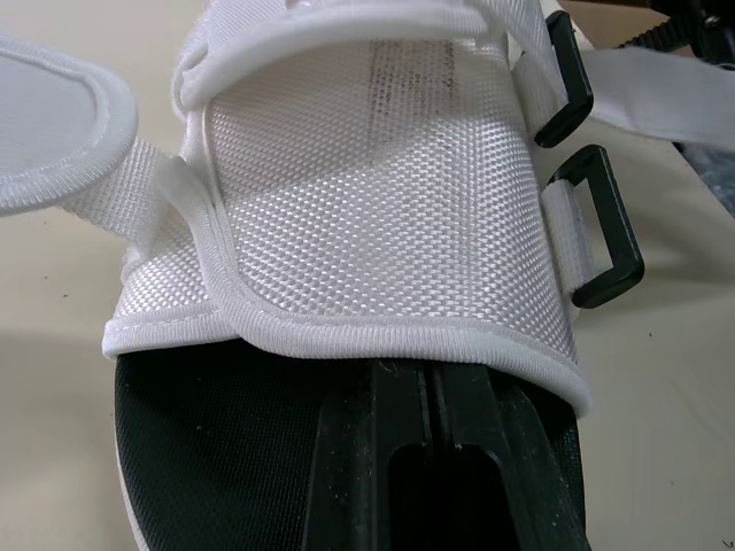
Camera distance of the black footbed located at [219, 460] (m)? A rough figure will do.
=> 0.09
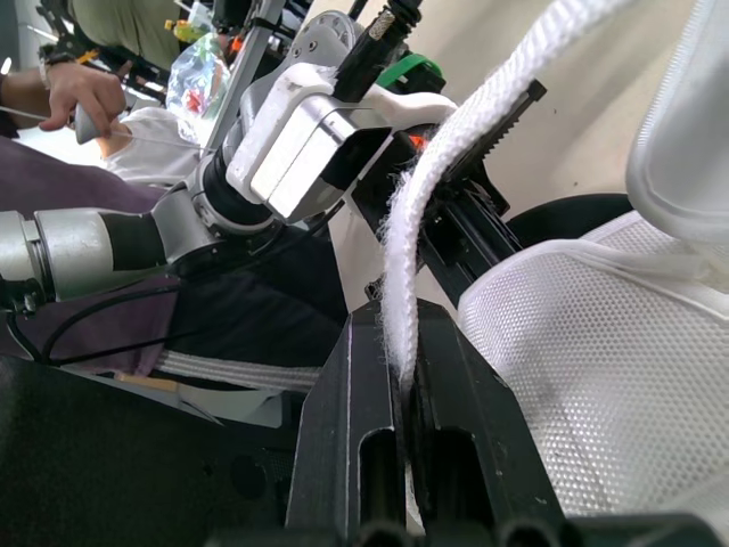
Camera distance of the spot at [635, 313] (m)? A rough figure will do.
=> 0.11
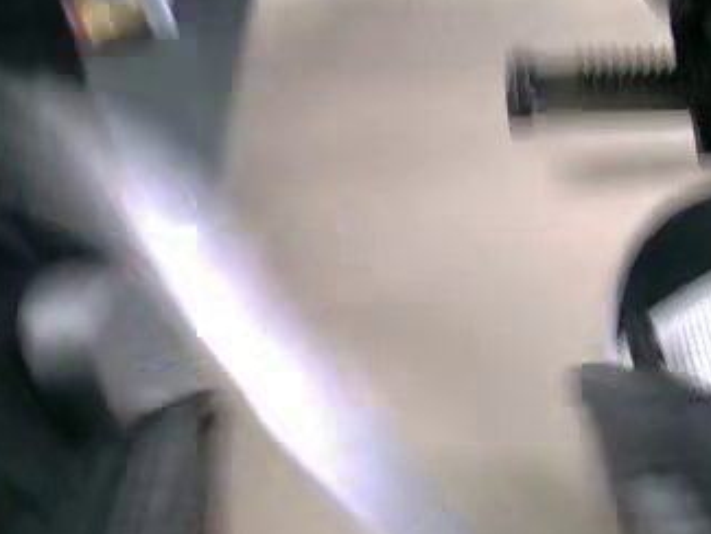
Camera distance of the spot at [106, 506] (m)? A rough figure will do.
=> 0.07
